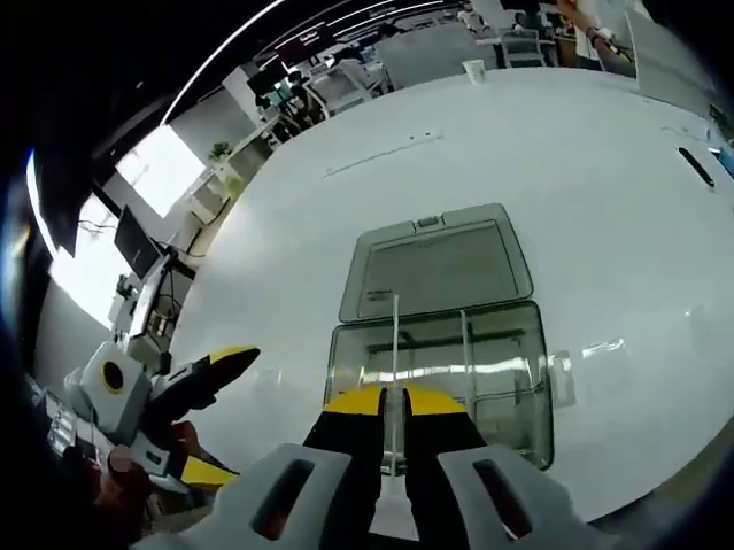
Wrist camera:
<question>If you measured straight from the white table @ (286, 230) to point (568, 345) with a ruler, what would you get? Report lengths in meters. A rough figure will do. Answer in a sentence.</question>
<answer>The straight-line distance between the white table @ (286, 230) and point (568, 345) is 0.47m.</answer>
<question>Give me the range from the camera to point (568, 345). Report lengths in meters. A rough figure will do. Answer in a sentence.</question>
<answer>Point (568, 345) lies at roughly 0.14m from the camera.</answer>
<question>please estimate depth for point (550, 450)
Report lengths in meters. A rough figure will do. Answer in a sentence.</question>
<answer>Point (550, 450) has a depth from the camera of 0.08m.</answer>
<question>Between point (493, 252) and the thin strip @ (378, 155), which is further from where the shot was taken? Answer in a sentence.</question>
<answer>Measured from the camera, the farther of the thin strip @ (378, 155) and point (493, 252) is the thin strip @ (378, 155).</answer>
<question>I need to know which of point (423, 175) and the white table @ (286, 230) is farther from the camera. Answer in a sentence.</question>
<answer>In terms of distance to the camera, between point (423, 175) and the white table @ (286, 230) the larger belongs to the white table @ (286, 230).</answer>
